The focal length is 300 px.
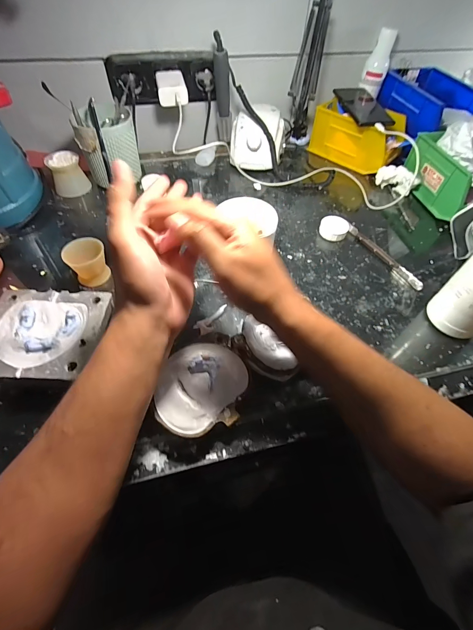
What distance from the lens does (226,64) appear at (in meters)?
0.538

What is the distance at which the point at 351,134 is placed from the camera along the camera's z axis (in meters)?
0.597

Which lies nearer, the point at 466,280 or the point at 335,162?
the point at 466,280

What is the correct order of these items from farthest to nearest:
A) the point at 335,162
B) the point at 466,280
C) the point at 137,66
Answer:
the point at 335,162
the point at 137,66
the point at 466,280

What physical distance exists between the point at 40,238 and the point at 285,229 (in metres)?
0.435

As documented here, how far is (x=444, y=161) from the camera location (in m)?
0.527

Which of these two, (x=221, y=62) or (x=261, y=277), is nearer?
(x=261, y=277)

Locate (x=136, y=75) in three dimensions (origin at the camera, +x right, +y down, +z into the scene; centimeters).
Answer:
(-18.9, -45.4, 56.9)

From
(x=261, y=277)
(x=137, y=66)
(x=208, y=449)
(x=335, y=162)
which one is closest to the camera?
(x=261, y=277)

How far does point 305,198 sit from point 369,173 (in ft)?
0.524

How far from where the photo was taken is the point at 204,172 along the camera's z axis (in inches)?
24.41

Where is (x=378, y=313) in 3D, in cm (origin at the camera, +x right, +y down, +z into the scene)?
(19.7, -0.2, 41.7)

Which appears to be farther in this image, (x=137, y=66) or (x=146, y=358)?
(x=137, y=66)

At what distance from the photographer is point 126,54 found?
54.7 cm

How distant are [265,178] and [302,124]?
15.9 centimetres

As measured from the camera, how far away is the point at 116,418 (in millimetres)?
228

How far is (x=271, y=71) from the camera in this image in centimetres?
62.9

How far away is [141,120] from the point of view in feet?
2.066

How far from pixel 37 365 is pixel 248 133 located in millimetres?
535

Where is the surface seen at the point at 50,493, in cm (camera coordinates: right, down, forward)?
(-12.9, 12.4, 20.8)

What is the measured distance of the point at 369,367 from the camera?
0.833ft

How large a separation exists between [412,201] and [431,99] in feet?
0.623

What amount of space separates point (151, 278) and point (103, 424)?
11.6cm
